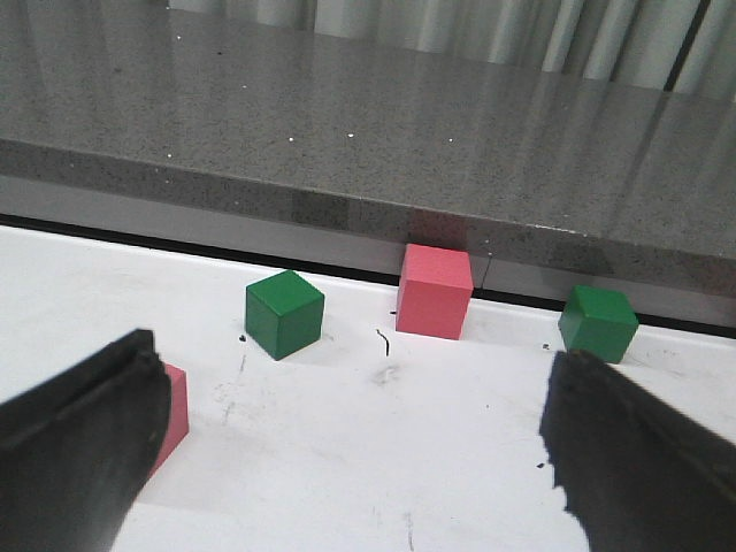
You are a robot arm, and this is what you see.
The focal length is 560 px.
the green cube at pixel (x=284, y=313) or the point at (x=90, y=51) in front: the green cube at pixel (x=284, y=313)
the point at (x=428, y=238) or the point at (x=434, y=35) in front: the point at (x=428, y=238)
the point at (x=637, y=235) or the point at (x=630, y=91) in front: the point at (x=637, y=235)
the point at (x=705, y=263) range from camera: 53.4 centimeters
measured depth of the point at (x=119, y=127): 58.2 centimeters
spatial distance the point at (x=428, y=238) to the green cube at pixel (x=284, y=313): 17.1 centimeters
